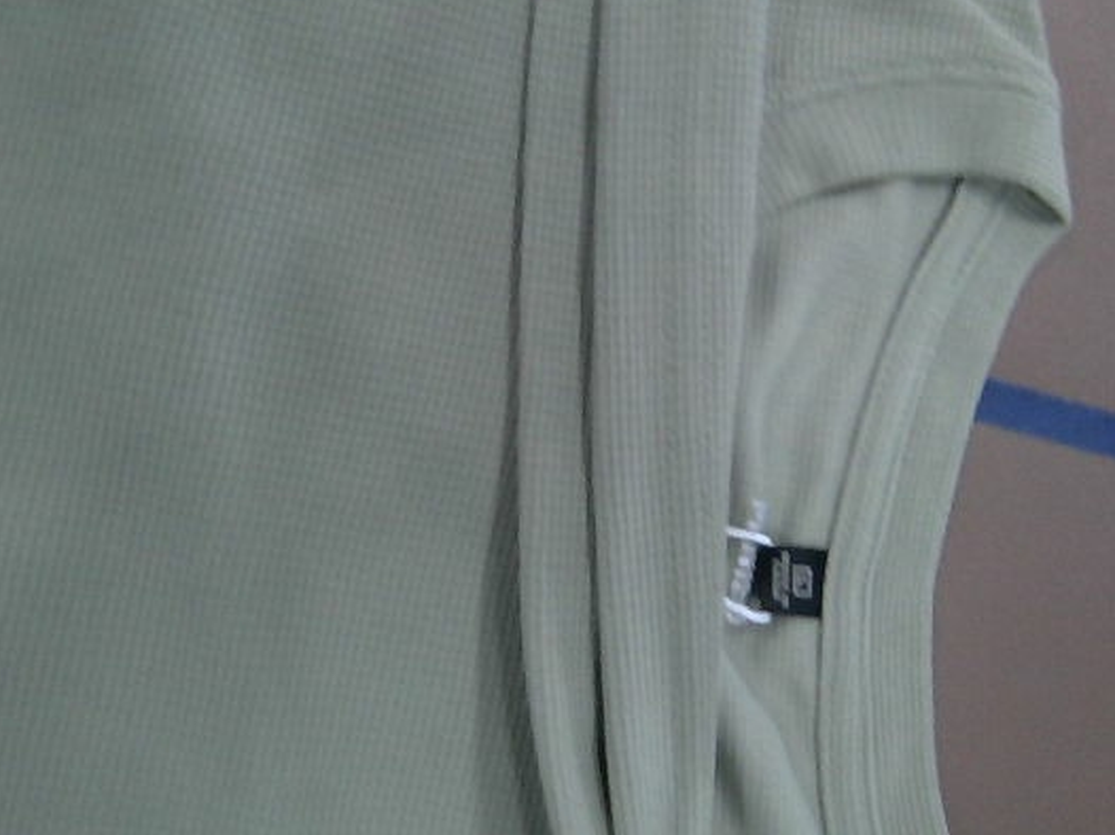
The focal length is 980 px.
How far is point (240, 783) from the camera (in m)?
0.179
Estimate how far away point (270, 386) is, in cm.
18.3
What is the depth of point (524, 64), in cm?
19.3
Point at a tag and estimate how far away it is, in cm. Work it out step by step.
Pixel: (789, 573)
Endpoints: (785, 614), (791, 546)
Size in the image = √((791 − 785)² + (614 − 546)²) = 68 px
Physical size ≈ 1.4 cm
Distance from the camera = focal length × physical size ÷ size in the image = 980 × 1.4 ÷ 68 = 20.2 cm
